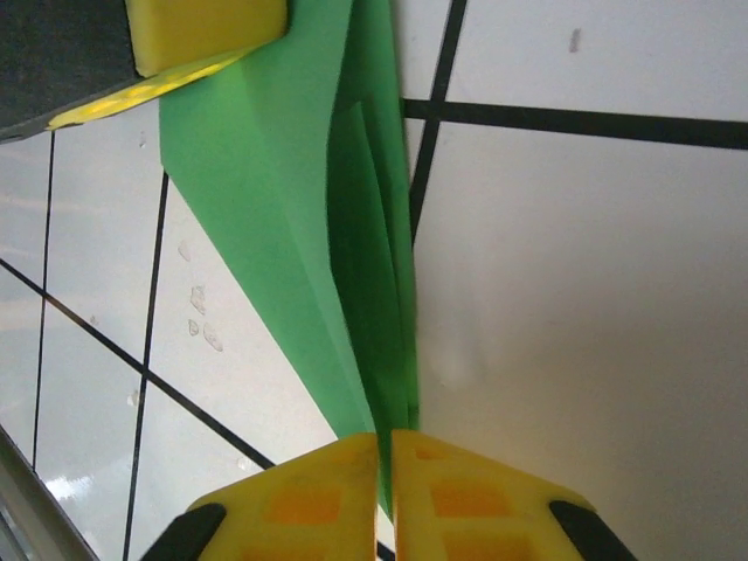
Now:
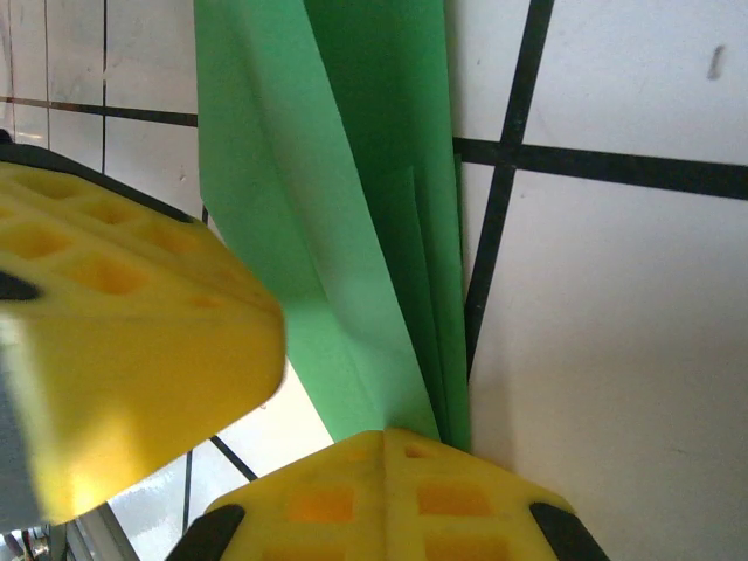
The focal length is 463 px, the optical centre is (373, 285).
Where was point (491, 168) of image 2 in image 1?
[423, 122]
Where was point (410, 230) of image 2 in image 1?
[358, 173]
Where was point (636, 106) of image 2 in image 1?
[525, 71]
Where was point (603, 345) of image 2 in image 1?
[504, 251]
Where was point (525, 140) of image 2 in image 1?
[447, 98]
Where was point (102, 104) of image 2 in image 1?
hidden
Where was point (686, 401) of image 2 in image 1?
[560, 285]
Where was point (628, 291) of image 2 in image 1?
[520, 208]
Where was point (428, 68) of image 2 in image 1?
[374, 42]
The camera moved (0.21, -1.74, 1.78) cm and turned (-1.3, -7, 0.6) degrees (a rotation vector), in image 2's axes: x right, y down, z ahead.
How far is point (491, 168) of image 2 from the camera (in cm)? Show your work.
Match in image 1: (423, 122)
Lens distortion: small
Corrected for the turn = (423, 122) rotated by (1.3, 7, -0.6) degrees = (480, 106)
Disparity in y = 106 − 168 = -62 px
Pixels from centre = 106 − 285 = -179 px
Depth = (focal length × move down − pixels from centre × move ahead) / disparity = (463 × (-1.74) − (-179) × 1.78) / (-62) = (-805.62 − (-318.62)) / (-62) = -487 / (-62) = 7.9 cm
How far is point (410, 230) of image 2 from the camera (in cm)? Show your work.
Match in image 1: (358, 173)
Lens distortion: small
Corrected for the turn = (358, 173) rotated by (1.3, 7, -0.6) degrees = (414, 161)
Disparity in y = 161 − 230 = -69 px
Pixels from centre = 161 − 285 = -124 px
Depth = (focal length × move down − pixels from centre × move ahead) / disparity = (463 × (-1.74) − (-124) × 1.78) / (-69) = (-805.62 − (-220.72)) / (-69) = -584.9 / (-69) = 8.5 cm
